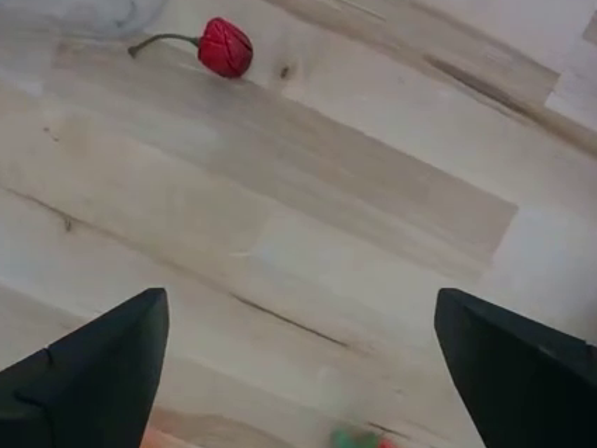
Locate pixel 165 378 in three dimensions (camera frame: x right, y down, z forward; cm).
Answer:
(-6.7, 7.7, 22.4)

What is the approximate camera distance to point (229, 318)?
0.220 m

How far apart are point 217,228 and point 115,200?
48mm

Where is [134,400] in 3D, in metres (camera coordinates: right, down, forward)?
(-0.030, 0.032, 0.082)

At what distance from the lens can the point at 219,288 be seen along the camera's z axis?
216 millimetres

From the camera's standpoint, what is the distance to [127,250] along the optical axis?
21.0 centimetres

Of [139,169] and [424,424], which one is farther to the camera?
[424,424]

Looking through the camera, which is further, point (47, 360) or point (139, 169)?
point (139, 169)

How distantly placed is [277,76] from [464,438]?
20.4cm

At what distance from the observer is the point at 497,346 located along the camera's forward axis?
0.284ft

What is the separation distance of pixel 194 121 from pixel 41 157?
2.80 inches

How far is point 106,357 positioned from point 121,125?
0.151m

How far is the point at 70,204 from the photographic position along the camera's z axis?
0.204 m

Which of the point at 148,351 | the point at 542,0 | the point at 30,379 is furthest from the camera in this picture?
the point at 542,0

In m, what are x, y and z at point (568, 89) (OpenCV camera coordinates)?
(0.118, -0.059, 0.207)

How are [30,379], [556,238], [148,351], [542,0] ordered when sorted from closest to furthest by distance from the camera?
[30,379], [148,351], [542,0], [556,238]

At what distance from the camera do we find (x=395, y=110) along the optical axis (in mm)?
204

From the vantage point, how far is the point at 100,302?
0.214 metres

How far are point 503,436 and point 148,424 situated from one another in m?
0.195

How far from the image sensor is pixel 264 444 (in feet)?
0.772

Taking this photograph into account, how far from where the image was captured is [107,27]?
0.622 ft

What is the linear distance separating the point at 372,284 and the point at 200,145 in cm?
10.3

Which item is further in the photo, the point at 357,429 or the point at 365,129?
the point at 357,429
